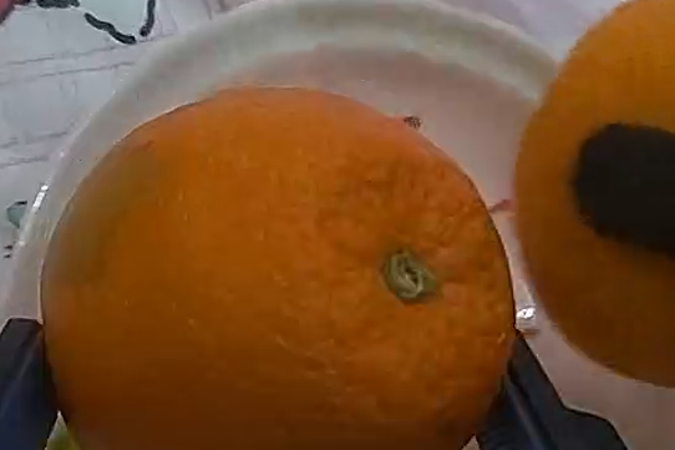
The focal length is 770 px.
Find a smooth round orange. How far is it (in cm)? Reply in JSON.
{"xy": [273, 284], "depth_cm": 8.3}
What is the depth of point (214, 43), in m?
0.208
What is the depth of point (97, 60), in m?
0.217
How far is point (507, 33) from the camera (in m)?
0.225
